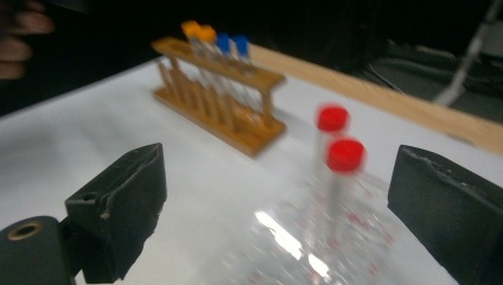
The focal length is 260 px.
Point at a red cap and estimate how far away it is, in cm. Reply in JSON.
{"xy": [346, 150], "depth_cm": 14.1}
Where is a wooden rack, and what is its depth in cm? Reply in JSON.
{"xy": [247, 127], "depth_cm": 34.4}
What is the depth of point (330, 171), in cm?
14.9
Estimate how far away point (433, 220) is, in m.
0.07
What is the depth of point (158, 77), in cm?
51.4
